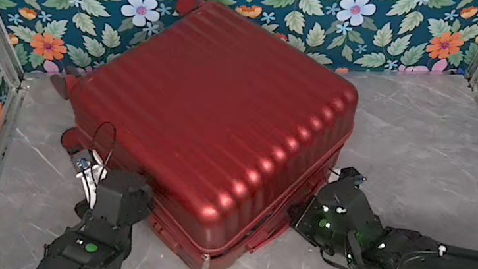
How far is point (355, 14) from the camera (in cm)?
112.4
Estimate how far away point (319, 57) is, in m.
1.219
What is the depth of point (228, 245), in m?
0.792
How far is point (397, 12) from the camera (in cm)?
112.3
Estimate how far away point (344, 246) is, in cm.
70.3
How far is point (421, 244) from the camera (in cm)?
62.8
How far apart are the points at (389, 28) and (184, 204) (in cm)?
71.0
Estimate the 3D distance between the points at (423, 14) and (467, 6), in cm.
9.4
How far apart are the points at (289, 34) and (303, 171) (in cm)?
42.9
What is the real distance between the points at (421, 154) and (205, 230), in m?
0.567
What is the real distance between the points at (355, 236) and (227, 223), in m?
0.193
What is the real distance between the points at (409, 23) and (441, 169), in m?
0.352
